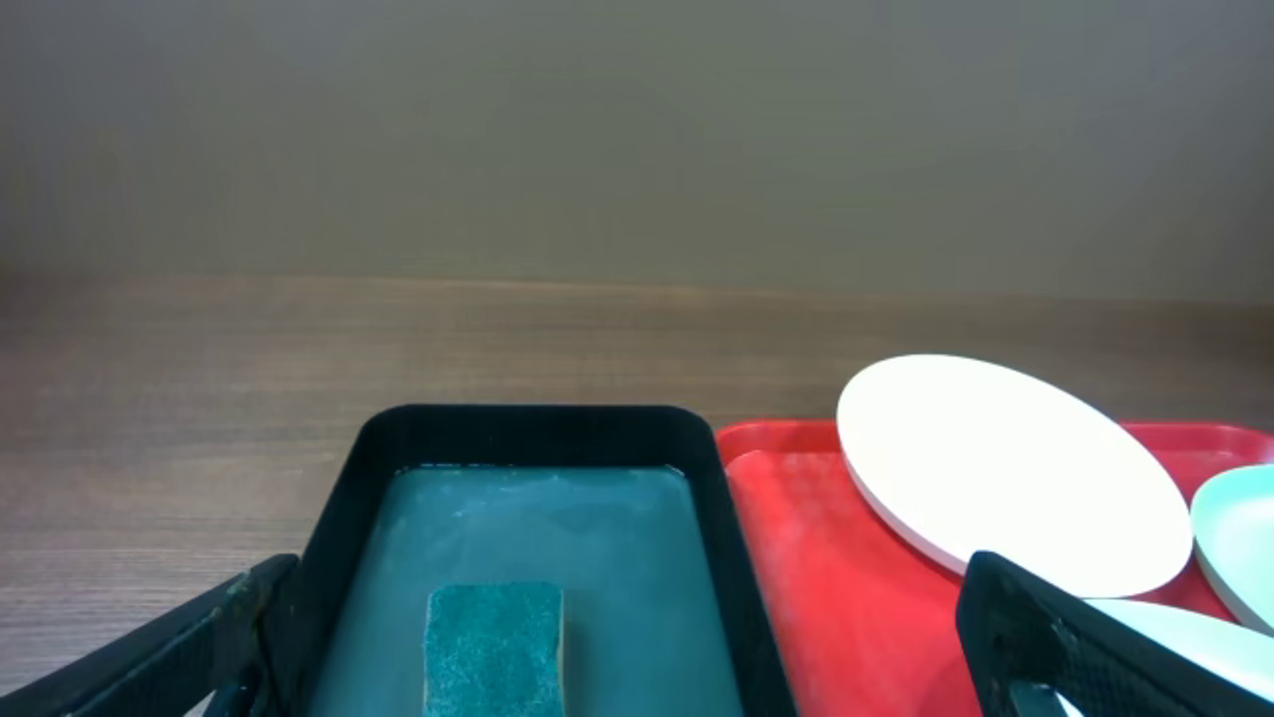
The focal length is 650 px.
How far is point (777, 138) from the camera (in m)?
0.565
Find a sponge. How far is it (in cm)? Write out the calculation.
Pixel: (494, 642)
Endpoints: (424, 649), (558, 649)
Size in the image = 558 - 424 = 134 px
Real size ≈ 5.0 cm
Distance from the camera = focal length · real size / size in the image = 650 · 5.0 / 134 = 24.3 cm
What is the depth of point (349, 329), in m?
0.515
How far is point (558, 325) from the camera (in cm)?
54.0
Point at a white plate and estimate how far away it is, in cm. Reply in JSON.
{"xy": [1006, 469], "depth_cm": 39.0}
